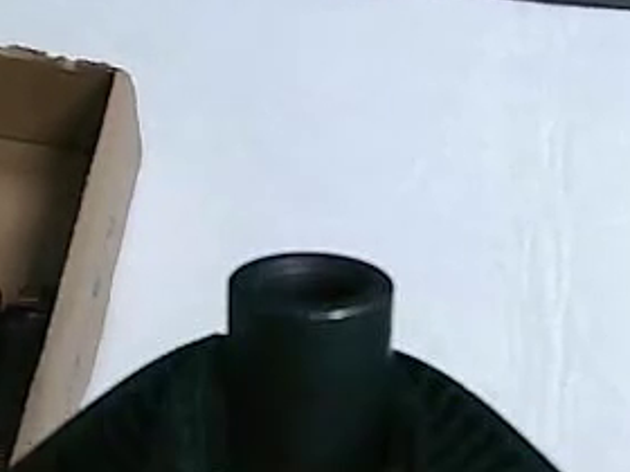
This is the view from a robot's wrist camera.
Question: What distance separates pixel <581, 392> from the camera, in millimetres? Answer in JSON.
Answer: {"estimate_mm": 322}

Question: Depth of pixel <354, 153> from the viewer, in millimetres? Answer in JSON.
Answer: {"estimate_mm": 356}

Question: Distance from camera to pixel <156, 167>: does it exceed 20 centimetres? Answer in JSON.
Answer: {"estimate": true}

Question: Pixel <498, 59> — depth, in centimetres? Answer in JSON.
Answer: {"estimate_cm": 37.8}

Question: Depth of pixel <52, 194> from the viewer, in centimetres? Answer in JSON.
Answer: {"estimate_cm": 34.2}

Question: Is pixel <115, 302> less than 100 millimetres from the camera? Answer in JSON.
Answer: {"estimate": false}

